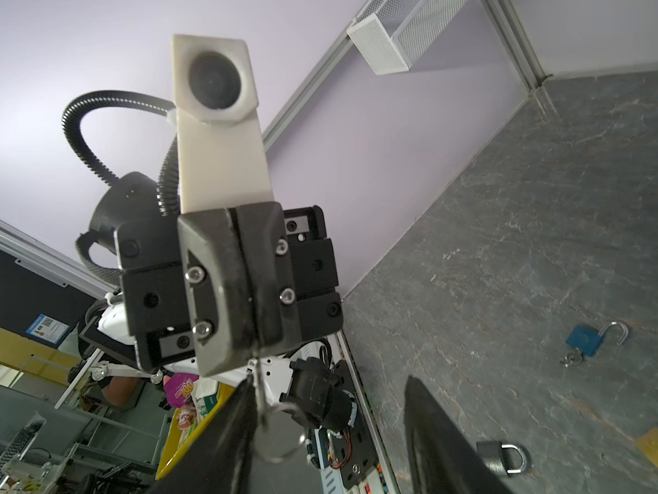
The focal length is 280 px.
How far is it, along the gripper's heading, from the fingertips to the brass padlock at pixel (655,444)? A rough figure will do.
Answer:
About 8 centimetres.
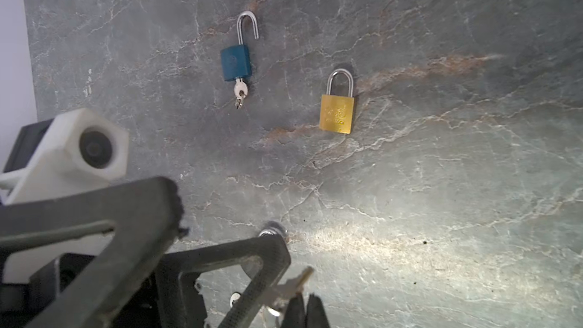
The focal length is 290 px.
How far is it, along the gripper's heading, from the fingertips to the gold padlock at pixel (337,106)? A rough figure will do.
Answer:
About 13 centimetres.
